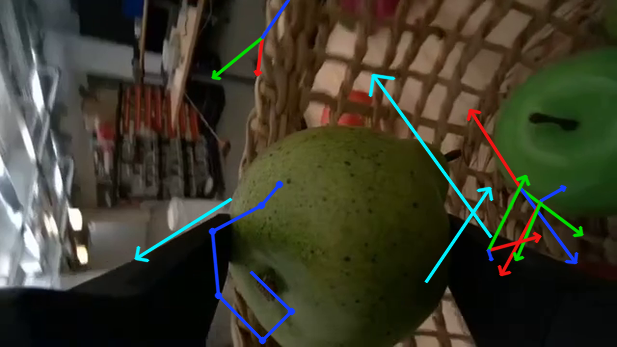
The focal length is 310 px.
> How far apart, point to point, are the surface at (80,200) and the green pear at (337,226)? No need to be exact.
5.1 m
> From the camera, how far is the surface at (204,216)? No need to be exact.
4.1 m
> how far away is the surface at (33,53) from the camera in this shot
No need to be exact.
4.0 m
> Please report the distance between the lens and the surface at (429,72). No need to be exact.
0.2 m
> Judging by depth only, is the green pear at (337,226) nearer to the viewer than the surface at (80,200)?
yes
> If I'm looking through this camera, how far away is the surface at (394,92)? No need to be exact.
0.2 m
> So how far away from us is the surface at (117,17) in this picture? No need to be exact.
4.2 m
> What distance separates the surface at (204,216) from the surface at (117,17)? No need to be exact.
3.0 m
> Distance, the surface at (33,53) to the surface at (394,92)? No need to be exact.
5.5 m
